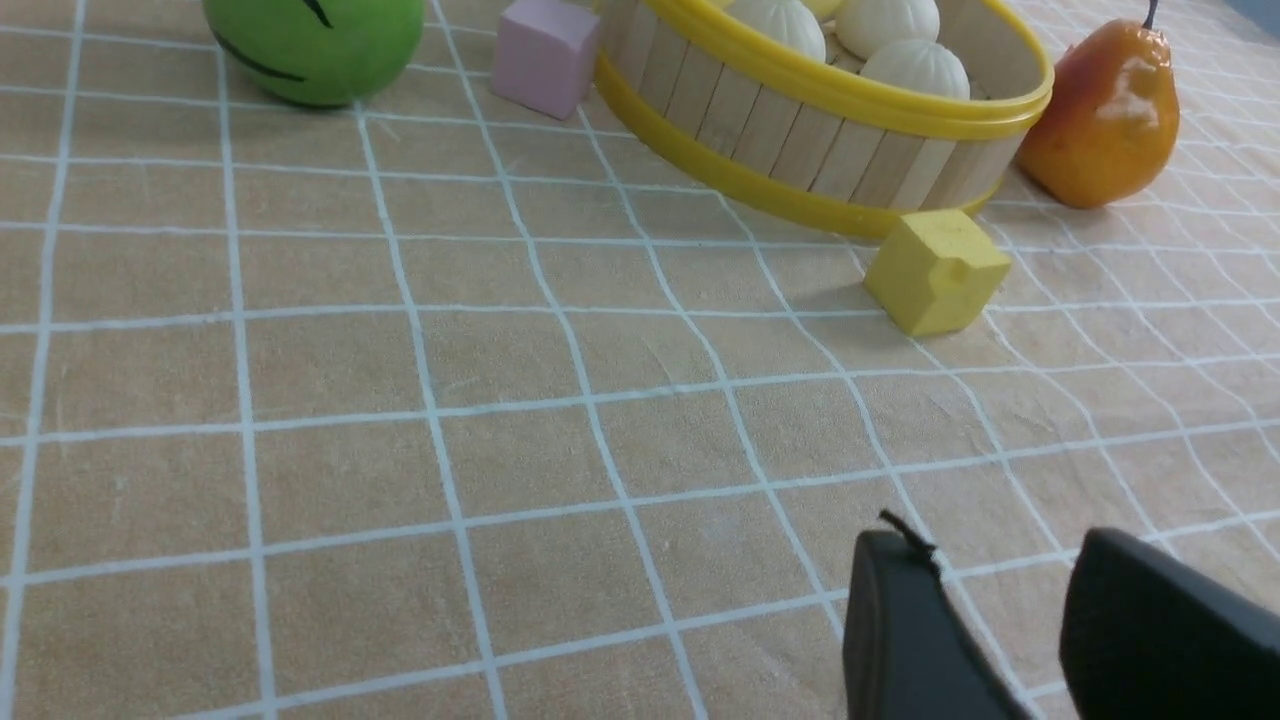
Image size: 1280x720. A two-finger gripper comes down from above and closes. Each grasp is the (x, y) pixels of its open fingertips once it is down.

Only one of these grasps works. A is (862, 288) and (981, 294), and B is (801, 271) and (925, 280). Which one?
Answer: A

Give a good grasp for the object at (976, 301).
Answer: [[840, 251], [1008, 330]]

